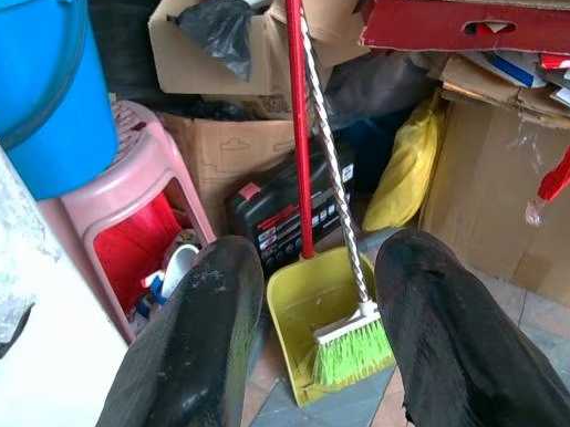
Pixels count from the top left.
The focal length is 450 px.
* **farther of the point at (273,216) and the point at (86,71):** The point at (273,216)
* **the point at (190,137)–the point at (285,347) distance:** 45.6cm
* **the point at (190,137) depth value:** 88.0cm
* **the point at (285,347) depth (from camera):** 89.9cm
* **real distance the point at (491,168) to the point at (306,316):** 46.4cm
